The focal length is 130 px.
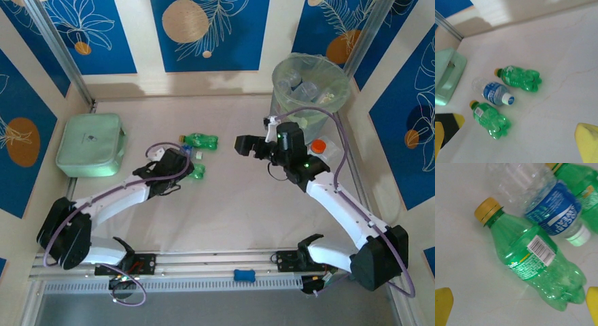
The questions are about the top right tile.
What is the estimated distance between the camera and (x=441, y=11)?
676 millimetres

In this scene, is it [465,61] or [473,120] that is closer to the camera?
[473,120]

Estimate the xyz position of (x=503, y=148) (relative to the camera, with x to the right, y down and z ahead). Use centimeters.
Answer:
(-3.4, 17.6, 34.7)

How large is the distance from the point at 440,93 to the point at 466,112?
14.7cm

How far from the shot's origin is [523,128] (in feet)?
1.137

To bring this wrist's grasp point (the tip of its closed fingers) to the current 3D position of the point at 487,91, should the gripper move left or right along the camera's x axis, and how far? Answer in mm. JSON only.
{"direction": "left", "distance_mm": 81}

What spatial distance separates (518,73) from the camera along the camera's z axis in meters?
0.363

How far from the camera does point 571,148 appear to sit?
0.278 metres

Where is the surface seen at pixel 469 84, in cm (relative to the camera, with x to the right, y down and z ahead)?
(-19.6, 1.2, 54.4)

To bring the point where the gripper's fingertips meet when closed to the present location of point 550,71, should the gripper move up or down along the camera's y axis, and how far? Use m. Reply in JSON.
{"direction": "up", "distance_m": 0.063}

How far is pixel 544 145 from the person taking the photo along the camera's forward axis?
30.4 cm

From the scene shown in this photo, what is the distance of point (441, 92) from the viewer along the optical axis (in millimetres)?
523

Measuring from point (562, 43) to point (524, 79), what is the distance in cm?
17.1

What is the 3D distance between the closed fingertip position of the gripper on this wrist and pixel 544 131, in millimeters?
250

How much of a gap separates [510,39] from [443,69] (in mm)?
300

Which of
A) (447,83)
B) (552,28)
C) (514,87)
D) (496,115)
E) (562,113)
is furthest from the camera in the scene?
(447,83)

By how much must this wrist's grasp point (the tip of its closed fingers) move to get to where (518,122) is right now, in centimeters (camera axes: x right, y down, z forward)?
(1.1, 7.6, 26.7)

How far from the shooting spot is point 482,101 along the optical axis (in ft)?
1.515

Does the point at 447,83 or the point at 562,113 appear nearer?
the point at 562,113

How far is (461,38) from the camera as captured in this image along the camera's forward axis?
825mm

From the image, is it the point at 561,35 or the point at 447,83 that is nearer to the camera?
the point at 561,35

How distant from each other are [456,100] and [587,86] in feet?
1.556

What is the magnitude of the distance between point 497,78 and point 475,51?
0.251 meters

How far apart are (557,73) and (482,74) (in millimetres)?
295

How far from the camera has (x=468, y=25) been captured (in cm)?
72.0

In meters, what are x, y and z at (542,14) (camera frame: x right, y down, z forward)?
(0.103, -0.266, 0.532)

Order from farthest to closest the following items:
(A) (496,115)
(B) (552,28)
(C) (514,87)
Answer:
(B) (552,28), (C) (514,87), (A) (496,115)
